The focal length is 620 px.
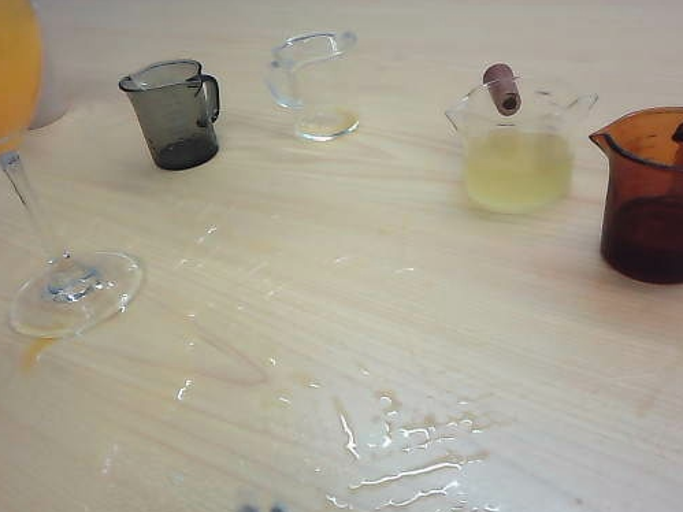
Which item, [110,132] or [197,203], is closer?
[197,203]

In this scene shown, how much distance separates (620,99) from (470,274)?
0.219 m

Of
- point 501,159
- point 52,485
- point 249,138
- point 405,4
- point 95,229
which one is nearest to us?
point 52,485

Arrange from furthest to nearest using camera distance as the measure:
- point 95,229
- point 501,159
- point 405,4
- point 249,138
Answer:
point 405,4, point 249,138, point 95,229, point 501,159

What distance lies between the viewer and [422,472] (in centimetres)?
22.6

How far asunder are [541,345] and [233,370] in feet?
0.446

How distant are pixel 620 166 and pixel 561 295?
62 millimetres

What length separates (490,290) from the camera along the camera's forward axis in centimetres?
30.2

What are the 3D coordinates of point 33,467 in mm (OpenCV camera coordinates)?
(-127, 87, 251)

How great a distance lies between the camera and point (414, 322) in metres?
0.291

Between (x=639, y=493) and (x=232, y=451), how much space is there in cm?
14.7

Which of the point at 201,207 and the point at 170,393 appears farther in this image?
the point at 201,207

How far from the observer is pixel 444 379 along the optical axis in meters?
0.260

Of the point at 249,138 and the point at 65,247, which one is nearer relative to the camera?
the point at 65,247

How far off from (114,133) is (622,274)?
0.412 metres

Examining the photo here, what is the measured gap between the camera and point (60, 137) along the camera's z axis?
535mm

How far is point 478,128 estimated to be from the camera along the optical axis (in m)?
0.349

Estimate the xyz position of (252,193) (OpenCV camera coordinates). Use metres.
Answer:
(-0.059, -0.041, 0.411)

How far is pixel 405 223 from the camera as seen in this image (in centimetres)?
35.7

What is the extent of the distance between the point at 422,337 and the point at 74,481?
15.7cm

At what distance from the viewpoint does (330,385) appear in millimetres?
266

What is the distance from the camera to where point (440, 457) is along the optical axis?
0.230 metres

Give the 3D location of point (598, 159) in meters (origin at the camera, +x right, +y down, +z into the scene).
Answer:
(0.155, -0.058, 0.384)
